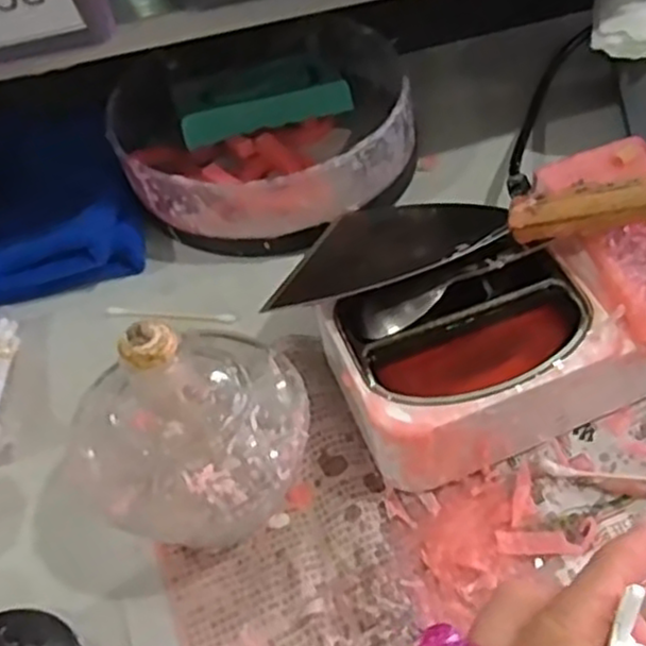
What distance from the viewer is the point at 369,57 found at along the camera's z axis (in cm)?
52.3

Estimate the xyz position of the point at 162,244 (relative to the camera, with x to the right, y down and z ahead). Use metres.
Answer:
(-0.091, -0.047, 0.470)

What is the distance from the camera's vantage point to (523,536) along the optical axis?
308mm

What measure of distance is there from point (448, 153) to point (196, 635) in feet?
1.121

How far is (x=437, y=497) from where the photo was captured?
32.9 cm

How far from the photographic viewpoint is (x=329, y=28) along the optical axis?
20.55 inches

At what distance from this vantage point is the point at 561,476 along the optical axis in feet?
1.062

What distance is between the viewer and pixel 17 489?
1.227 ft

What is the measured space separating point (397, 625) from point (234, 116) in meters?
0.334

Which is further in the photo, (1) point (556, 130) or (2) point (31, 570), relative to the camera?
(1) point (556, 130)

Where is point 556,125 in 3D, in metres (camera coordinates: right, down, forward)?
(0.169, -0.141, 0.505)

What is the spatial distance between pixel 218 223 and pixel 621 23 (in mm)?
275

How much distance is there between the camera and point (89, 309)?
440mm

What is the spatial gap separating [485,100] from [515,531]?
0.351 m

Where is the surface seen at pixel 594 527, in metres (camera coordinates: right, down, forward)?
(0.121, 0.091, 0.307)

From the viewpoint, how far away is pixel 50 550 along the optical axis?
0.349m

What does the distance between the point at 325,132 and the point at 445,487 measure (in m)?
0.276

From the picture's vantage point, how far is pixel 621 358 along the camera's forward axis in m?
0.310

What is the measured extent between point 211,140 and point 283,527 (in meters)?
0.267
